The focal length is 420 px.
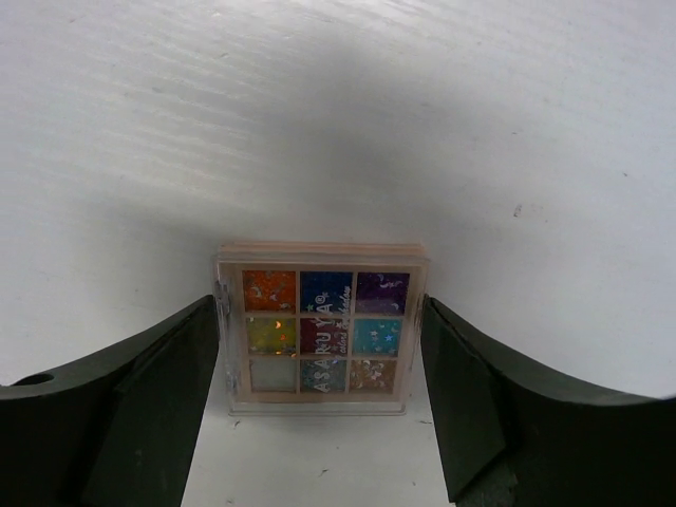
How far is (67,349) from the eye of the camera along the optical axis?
158mm

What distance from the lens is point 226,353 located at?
0.519 feet

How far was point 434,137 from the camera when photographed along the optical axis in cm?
12.7

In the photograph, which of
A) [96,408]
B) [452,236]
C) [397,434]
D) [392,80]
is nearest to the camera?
[96,408]

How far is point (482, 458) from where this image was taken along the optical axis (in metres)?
0.09

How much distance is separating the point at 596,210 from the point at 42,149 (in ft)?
0.59

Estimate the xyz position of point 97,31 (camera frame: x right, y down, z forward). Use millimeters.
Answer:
(-64, -61, 109)

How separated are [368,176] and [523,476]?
0.09 m

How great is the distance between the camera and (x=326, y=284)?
14.3cm

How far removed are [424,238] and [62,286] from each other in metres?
0.13

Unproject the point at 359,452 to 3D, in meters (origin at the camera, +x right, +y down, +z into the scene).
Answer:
(0.010, 0.091, 0.194)

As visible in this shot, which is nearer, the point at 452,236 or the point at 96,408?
the point at 96,408

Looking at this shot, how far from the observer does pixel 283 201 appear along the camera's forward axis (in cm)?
13.4

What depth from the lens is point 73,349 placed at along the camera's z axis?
158 millimetres

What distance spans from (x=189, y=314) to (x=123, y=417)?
45 mm

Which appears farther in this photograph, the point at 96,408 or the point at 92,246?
the point at 92,246

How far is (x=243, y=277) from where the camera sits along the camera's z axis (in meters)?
0.14

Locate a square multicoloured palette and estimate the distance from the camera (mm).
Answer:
(322, 329), 152 mm
